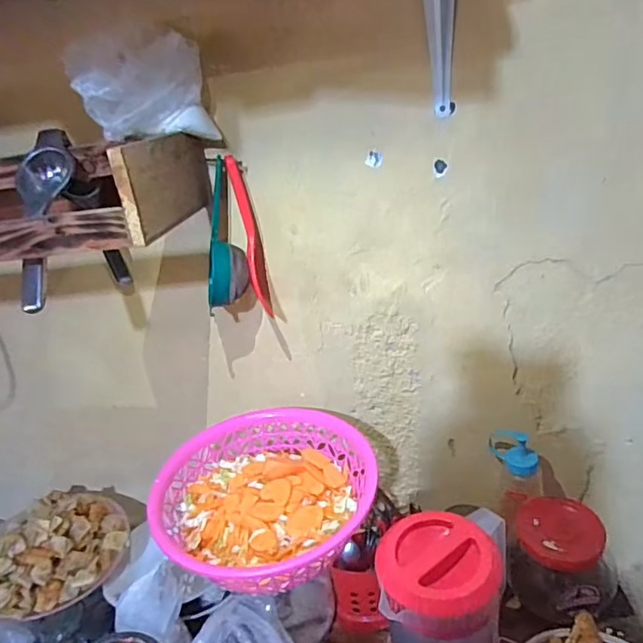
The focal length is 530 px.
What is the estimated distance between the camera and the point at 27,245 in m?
0.501

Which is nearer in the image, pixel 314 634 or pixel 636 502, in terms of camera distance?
pixel 314 634

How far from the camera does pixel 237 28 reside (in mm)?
596

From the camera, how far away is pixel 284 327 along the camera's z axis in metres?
0.740

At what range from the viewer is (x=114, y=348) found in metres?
0.807

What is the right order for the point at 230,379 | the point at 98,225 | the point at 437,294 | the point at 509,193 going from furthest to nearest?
1. the point at 230,379
2. the point at 437,294
3. the point at 509,193
4. the point at 98,225

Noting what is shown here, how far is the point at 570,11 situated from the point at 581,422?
0.530 m

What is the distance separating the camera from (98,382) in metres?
0.845

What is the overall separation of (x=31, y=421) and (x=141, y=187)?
0.589 metres

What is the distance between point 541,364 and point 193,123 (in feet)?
1.788

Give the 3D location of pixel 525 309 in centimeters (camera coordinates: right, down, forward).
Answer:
(26.7, -1.6, 70.0)

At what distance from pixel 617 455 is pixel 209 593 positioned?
2.071ft

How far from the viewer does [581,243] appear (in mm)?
651

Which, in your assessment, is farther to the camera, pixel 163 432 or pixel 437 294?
pixel 163 432

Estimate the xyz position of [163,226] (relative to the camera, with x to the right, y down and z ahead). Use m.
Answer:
(-0.156, -0.094, 0.528)

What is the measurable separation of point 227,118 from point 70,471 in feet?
2.187

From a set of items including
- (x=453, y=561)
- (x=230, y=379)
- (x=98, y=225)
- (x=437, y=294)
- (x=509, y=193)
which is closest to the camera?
(x=98, y=225)

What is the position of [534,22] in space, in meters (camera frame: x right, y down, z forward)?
(0.221, -0.310, 0.554)

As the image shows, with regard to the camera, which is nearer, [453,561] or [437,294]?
[453,561]

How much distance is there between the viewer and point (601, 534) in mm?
661

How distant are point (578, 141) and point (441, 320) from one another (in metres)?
0.263

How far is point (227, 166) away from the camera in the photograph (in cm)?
63.6

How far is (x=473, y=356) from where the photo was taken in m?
0.735
